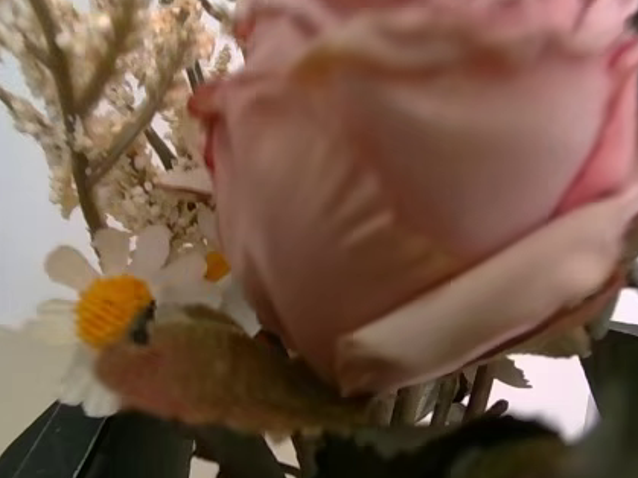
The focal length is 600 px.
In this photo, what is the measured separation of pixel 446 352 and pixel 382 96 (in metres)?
0.03

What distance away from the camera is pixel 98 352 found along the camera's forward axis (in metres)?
0.07

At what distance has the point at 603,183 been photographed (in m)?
0.06

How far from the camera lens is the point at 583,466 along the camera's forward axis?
65 mm

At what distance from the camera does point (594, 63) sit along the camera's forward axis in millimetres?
59

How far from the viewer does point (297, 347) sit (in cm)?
6.8

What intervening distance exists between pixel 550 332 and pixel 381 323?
0.02 m

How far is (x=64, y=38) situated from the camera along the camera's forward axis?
0.09 m

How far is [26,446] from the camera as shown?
0.07 meters

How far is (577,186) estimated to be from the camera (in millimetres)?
60

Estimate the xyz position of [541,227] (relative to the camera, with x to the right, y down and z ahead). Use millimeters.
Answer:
(23, -1, 61)

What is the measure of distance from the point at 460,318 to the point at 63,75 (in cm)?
6.6

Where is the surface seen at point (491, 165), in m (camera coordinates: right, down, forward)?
(0.016, -0.007, 0.057)

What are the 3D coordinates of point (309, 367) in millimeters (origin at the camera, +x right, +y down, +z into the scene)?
(-1, 15, 70)

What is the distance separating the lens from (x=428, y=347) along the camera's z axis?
6.1cm

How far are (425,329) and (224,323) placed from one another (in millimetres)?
25

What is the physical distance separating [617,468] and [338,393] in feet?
0.12
